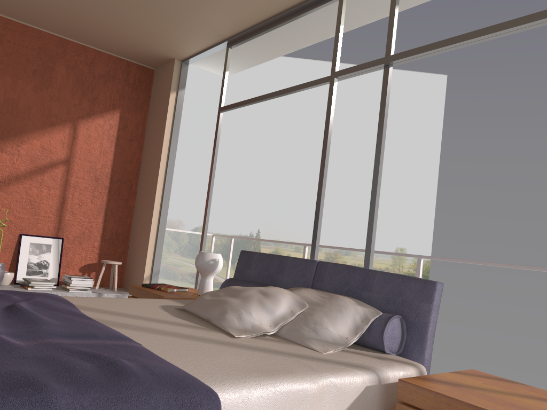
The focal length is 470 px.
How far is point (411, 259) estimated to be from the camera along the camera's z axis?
2236 cm

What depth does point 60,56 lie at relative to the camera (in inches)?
218

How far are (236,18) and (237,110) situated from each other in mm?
18752

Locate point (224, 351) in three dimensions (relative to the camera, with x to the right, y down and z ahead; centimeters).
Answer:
(-20, 59, 190)

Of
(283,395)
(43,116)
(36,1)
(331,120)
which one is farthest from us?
(43,116)

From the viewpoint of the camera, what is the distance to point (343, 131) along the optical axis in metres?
22.9

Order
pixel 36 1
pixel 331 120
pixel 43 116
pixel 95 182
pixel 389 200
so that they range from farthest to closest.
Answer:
pixel 389 200, pixel 95 182, pixel 43 116, pixel 36 1, pixel 331 120

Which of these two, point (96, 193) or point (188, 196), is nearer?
point (96, 193)

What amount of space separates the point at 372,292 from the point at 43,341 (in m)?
1.63

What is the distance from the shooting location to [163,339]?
1.98 meters

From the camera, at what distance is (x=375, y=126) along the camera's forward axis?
23.0 m

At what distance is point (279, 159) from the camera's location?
2285 centimetres

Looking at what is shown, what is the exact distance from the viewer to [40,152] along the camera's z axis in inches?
213

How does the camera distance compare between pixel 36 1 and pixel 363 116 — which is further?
pixel 363 116

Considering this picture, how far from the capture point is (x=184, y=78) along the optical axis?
586cm

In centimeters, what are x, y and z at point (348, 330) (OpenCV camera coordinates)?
(36, 60, 227)

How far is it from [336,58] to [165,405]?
3065mm

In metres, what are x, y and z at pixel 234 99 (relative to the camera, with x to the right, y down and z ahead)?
(-1.89, -5.18, 23.13)

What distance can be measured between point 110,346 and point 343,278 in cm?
146

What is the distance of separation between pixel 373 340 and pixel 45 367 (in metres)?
1.48

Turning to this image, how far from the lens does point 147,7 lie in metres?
4.59

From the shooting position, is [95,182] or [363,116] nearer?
[95,182]

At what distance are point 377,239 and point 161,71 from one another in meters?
17.9
